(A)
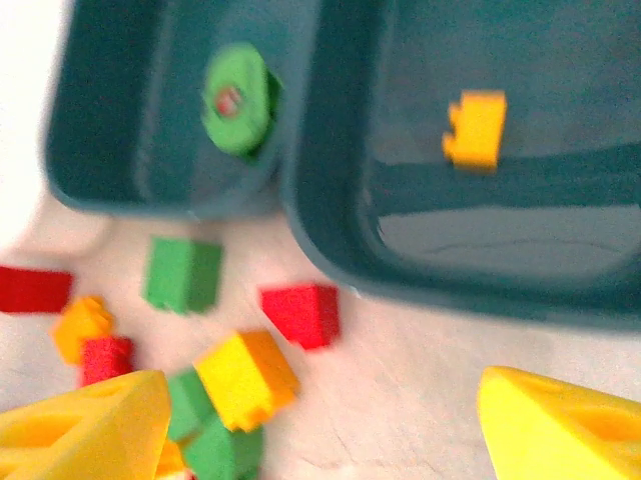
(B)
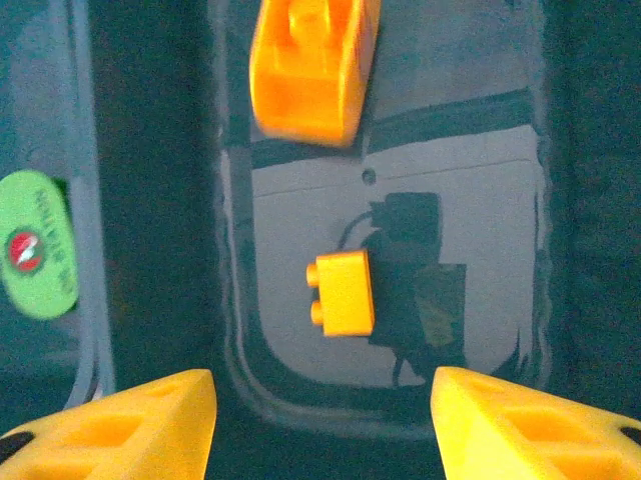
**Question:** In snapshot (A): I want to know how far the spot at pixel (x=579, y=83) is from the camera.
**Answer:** 18.4 cm

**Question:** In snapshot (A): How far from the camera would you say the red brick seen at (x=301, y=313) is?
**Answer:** 18.9 cm

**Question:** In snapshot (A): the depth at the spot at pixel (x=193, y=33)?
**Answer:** 28.8 cm

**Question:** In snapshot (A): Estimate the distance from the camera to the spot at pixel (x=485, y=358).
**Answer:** 18.3 cm

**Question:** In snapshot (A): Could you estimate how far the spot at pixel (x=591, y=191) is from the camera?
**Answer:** 17.5 cm

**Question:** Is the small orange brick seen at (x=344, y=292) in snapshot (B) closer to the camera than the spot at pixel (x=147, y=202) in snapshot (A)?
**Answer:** Yep

